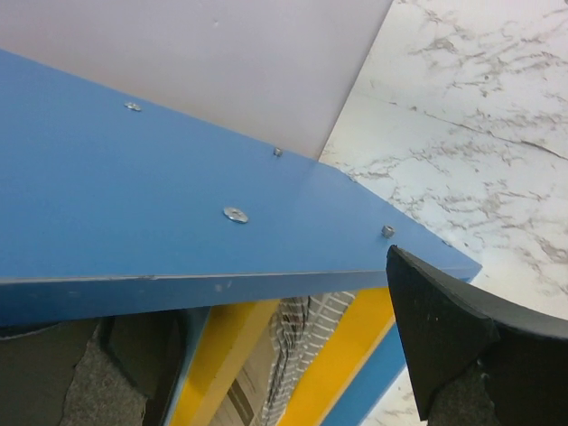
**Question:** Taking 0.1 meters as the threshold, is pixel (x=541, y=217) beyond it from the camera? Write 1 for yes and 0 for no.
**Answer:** 1

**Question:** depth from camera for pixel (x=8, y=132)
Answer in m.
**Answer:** 0.129 meters

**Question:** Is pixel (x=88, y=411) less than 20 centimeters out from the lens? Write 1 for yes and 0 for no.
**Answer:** 1

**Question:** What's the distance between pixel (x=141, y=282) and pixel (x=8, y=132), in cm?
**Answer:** 8.8 centimeters

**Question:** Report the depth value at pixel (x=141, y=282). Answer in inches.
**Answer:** 3.6 inches

